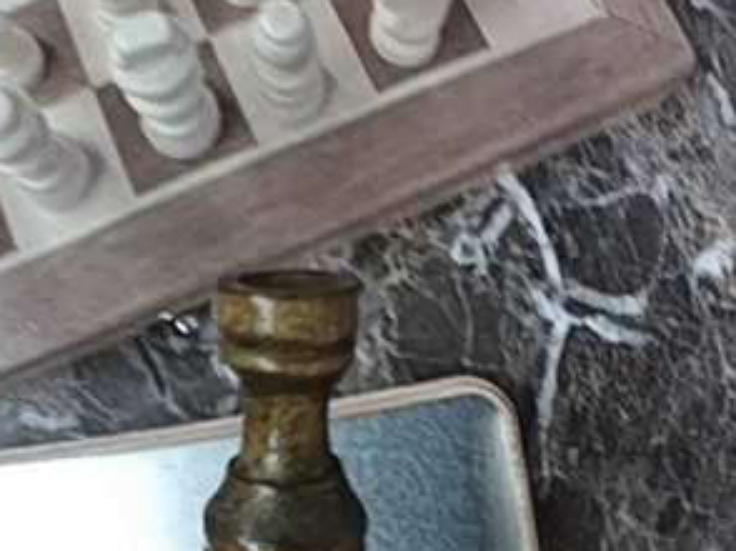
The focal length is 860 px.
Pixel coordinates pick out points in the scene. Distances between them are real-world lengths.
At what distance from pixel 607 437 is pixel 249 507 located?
0.516 feet

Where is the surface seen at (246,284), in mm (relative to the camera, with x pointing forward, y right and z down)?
(78, -11, 1)

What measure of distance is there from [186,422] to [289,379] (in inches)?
5.57

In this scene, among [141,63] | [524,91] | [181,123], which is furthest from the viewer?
[524,91]

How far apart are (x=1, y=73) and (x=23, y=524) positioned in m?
0.113

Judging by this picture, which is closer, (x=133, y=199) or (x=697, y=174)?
(x=133, y=199)

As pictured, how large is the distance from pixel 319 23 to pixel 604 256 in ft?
0.314

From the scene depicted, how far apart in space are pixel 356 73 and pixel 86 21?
6.8 cm

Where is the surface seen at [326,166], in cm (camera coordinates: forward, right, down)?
(19.5, -0.9, -2.5)

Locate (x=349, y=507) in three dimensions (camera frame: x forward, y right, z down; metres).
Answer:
(0.083, -0.002, 0.023)

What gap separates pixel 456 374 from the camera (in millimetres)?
216

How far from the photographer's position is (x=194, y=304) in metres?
0.197

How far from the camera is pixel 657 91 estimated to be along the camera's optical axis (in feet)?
0.677

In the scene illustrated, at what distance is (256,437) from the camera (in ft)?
0.259

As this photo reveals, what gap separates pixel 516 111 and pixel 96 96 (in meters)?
0.100

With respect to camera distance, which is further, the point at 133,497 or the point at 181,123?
the point at 133,497

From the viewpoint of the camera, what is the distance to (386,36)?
0.190 m

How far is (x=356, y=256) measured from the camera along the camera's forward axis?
218 mm

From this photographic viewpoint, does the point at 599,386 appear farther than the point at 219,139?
Yes

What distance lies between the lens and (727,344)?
0.728ft

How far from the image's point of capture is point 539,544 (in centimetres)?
21.1

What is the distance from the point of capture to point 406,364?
0.215 m

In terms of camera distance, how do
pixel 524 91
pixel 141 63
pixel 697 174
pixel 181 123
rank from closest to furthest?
pixel 141 63
pixel 181 123
pixel 524 91
pixel 697 174
